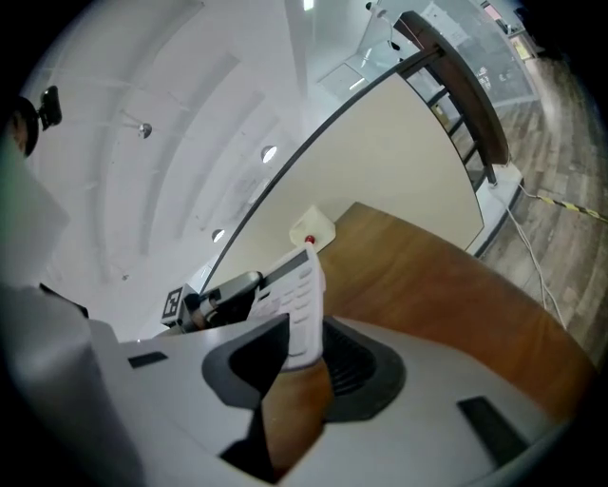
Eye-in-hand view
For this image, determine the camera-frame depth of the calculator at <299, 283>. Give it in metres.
Around 0.15 metres.

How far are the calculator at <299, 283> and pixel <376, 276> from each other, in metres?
Just about 0.12 metres.

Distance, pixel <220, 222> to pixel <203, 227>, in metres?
Approximately 0.58 metres.

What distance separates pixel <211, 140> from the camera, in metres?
I'd say 2.52 metres.

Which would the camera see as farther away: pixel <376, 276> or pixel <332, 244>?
Pixel <332, 244>, it's more distant.

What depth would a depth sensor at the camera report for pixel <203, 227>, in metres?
Approximately 3.98 metres.

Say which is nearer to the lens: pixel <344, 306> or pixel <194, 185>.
Pixel <344, 306> is in front.

